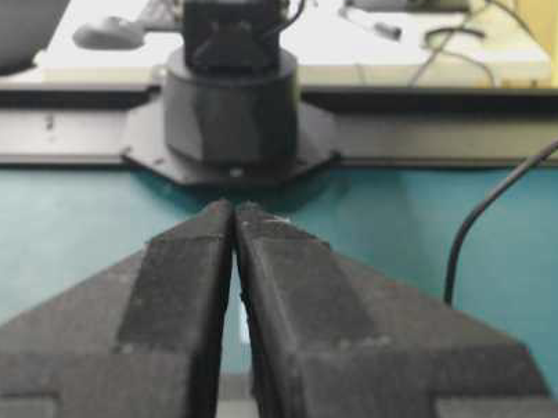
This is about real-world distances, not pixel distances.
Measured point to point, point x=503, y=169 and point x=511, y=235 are 4.6 inches apart.
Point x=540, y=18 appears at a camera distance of 81.9 inches.
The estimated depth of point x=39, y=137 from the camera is 34.1 inches.
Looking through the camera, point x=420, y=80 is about 43.1 inches away.
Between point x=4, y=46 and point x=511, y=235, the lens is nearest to point x=511, y=235.
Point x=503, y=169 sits 33.6 inches from the camera.
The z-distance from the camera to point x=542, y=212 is 31.2 inches.
